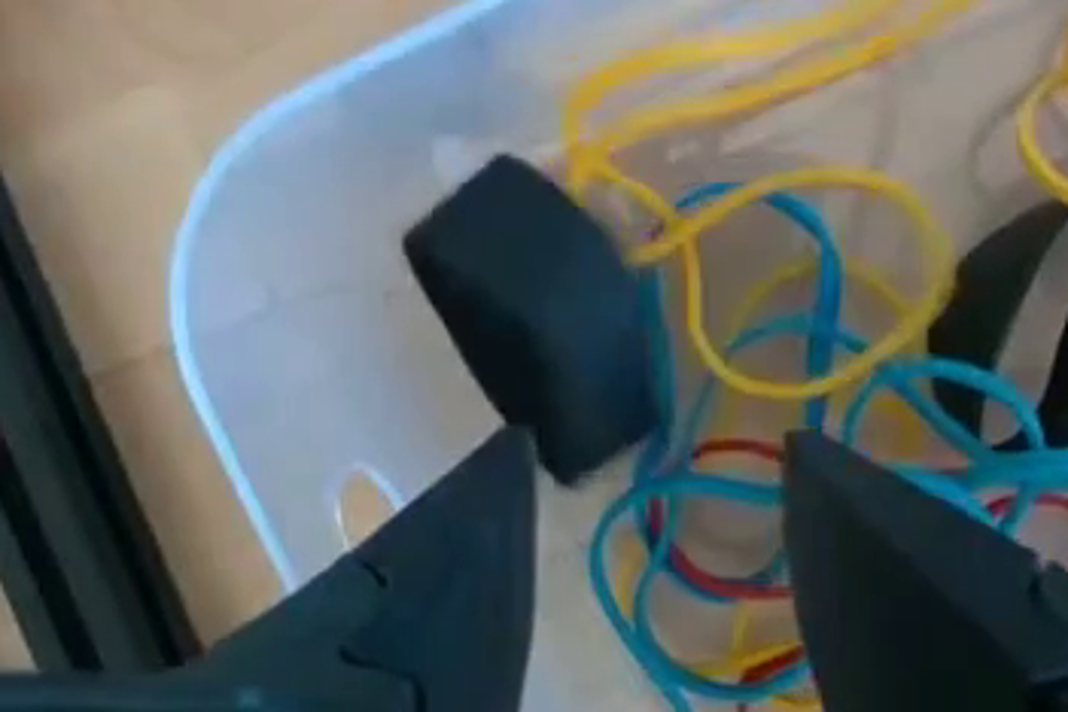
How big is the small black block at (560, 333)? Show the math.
Real size ~ 5.1 cm
Edges: (463, 187), (633, 443)
Size in pixels = sqrt((633 - 463)**2 + (443 - 187)**2) = 307 px
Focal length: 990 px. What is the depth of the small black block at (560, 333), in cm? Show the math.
Distance = focal length * real size / size in pixels = 990 * 5.1 / 307 = 16.4 cm
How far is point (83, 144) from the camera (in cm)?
18.7
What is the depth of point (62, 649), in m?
0.18
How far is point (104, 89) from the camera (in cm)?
18.6
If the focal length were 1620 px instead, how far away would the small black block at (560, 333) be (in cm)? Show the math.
Distance = focal length * real size / size in pixels = 1620 * 5.1 / 307 = 26.9 cm
